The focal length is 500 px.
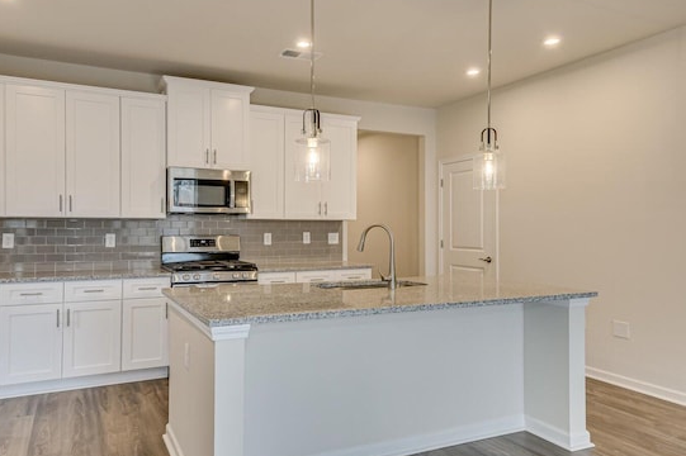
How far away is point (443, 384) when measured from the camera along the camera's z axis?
293cm

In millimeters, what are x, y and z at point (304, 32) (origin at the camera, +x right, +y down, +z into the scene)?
(-286, -1464, 3666)

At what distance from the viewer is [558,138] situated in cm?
461

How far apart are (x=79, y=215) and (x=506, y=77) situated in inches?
161

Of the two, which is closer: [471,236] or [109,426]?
[109,426]

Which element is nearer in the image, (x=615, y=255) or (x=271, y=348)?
(x=271, y=348)

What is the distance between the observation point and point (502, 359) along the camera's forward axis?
314cm

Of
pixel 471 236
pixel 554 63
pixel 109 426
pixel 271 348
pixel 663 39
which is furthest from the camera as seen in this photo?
pixel 471 236

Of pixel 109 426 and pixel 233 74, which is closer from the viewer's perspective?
pixel 109 426

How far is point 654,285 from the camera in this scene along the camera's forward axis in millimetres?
3858

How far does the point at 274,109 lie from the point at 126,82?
4.57 feet

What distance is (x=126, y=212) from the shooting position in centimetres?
421

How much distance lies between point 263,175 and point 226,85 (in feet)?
3.00

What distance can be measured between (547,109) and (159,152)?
11.8 ft

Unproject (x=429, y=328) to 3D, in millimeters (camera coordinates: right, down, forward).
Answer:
(492, 577, 2886)

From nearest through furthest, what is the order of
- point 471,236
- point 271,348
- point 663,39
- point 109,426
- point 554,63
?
1. point 271,348
2. point 109,426
3. point 663,39
4. point 554,63
5. point 471,236

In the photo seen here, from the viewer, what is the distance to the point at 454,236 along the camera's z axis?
5.83 metres

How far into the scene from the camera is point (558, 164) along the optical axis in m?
4.61

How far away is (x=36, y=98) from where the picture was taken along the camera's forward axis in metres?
3.87

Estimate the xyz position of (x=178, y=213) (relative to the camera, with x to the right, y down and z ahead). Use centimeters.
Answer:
(-153, -14, 453)

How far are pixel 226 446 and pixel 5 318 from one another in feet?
8.32

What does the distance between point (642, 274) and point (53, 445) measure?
13.9ft

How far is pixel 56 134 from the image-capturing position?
3941mm
